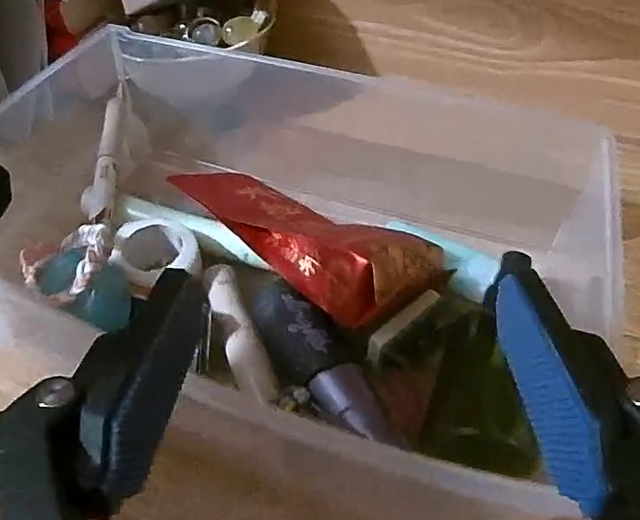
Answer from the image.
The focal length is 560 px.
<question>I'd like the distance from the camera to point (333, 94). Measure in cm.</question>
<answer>Around 24.6 centimeters.</answer>
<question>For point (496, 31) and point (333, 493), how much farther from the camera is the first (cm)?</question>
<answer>Around 14.1 centimeters.</answer>
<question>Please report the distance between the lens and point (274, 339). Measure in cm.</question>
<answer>Around 21.2 centimeters.</answer>
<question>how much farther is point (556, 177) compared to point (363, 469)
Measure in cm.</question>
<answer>Around 9.8 centimeters.</answer>
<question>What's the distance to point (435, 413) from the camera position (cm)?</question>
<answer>Around 19.7 centimeters.</answer>
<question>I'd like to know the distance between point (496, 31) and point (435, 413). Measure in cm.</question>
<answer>Around 23.5 centimeters.</answer>
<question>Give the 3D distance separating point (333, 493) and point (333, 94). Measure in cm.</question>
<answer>Around 16.7 centimeters.</answer>
